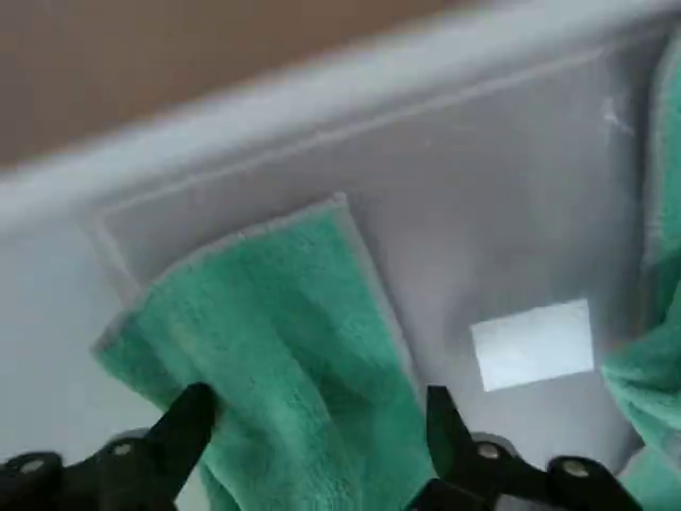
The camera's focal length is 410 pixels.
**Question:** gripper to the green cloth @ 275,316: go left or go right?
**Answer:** left

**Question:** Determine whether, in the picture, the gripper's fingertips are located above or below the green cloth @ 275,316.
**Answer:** below

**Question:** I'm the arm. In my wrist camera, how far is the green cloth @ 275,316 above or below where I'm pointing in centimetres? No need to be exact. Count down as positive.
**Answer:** -3

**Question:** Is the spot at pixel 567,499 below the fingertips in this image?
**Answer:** yes

